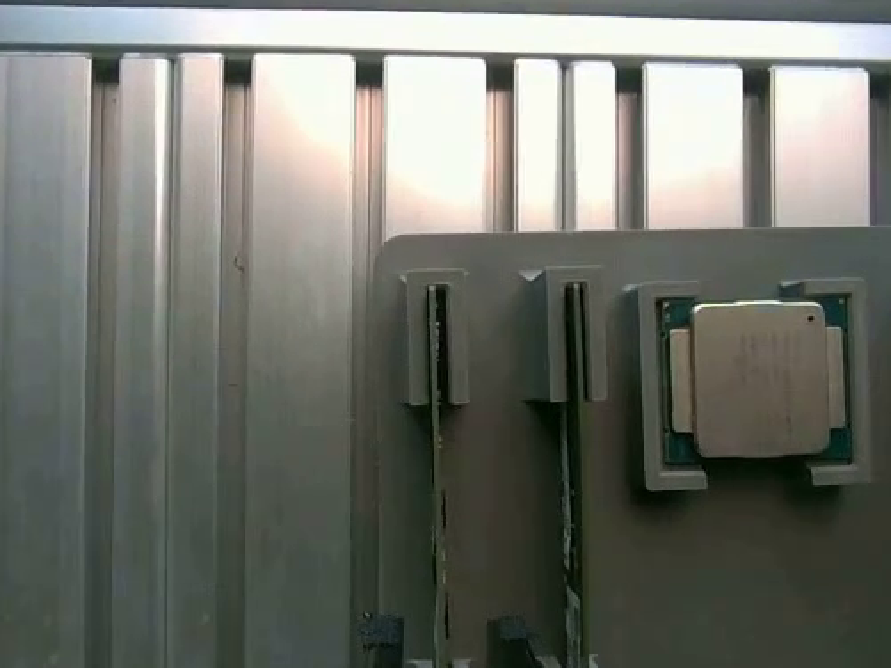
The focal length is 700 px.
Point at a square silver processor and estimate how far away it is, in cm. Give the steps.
Position in the image: (758, 350)
Edge pixels: (760, 302), (760, 457)
Size in the image = 457 - 302 = 155 px
Real size: about 4.3 cm
Depth = focal length * real size / size in the image = 700 * 4.3 / 155 = 19.4 cm
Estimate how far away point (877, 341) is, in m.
0.207
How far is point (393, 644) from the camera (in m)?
0.125
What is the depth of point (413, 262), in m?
0.206
